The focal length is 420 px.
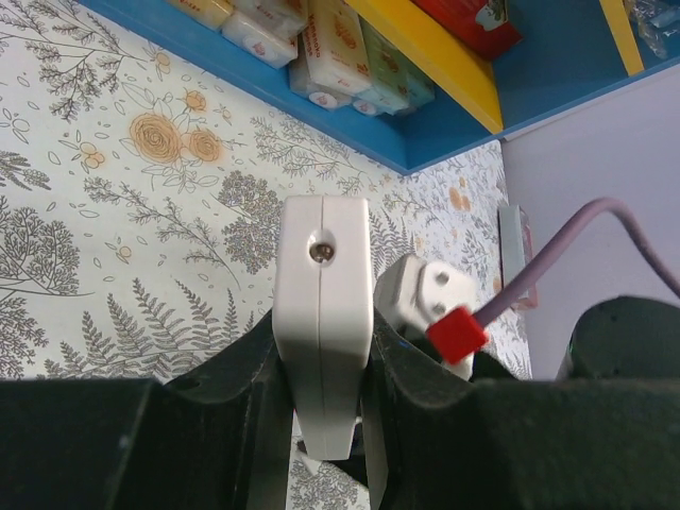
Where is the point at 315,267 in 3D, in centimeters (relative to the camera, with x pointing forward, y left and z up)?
(8.7, 0.3, -0.2)

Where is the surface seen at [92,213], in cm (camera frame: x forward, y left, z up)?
(26.5, 15.3, 2.9)

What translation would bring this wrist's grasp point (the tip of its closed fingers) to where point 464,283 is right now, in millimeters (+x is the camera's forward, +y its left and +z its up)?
(51, -66, 6)

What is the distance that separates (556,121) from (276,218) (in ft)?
2.592

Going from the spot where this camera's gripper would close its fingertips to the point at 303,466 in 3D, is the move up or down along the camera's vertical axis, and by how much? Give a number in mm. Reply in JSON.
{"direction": "down", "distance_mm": 153}

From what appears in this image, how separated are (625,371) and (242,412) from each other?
0.160 m

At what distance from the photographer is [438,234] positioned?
1.986 feet

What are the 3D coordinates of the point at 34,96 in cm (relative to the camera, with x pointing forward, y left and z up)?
(25.5, 18.4, 10.1)

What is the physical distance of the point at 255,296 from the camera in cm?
34.4

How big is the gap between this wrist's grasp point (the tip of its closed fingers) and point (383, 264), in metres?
0.343

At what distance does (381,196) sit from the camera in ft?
1.696

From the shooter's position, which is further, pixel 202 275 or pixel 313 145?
pixel 313 145

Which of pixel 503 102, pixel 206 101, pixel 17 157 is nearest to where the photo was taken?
pixel 17 157

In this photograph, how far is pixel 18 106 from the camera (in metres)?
0.247

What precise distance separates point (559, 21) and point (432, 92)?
0.152m

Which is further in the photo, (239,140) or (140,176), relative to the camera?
(239,140)

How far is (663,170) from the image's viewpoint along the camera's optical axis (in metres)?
0.735

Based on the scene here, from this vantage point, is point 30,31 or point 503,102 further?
point 503,102

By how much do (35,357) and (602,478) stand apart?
27.1 cm

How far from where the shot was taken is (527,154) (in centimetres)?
92.5

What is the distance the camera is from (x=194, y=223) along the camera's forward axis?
1.043 feet

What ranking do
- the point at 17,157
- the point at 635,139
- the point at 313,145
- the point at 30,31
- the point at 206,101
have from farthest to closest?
the point at 635,139 > the point at 313,145 > the point at 206,101 > the point at 30,31 > the point at 17,157

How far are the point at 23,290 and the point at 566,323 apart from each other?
83.1 cm

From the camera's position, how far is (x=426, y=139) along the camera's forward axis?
54.2 cm

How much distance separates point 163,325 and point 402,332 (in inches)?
7.11

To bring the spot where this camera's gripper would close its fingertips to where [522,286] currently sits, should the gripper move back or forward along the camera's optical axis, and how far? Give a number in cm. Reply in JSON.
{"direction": "forward", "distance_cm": 2.9}

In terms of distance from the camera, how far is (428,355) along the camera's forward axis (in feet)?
0.565
